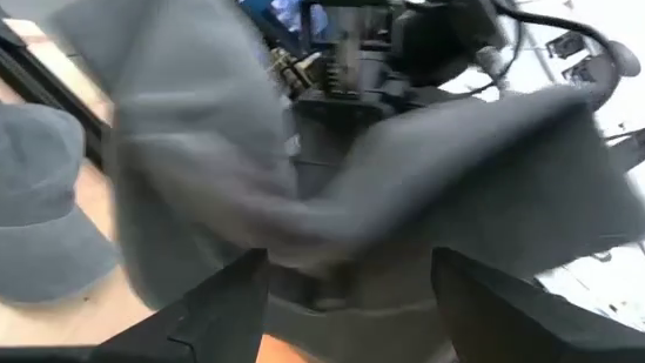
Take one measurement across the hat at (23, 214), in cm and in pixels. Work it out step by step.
Actual span ≈ 18.4 cm
Edge pixels: (23, 105), (23, 302)
Apparent span = 302 - 105 = 197 px
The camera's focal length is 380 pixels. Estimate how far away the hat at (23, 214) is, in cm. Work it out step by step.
Depth = focal length · actual span / apparent span = 380 · 18.4 / 197 = 35.5 cm
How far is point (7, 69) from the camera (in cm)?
48.7
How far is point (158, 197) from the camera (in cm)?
13.2
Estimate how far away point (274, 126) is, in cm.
12.6
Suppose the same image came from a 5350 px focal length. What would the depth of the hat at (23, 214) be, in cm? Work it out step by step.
Depth = focal length · actual span / apparent span = 5350 · 18.4 / 197 = 499.7 cm
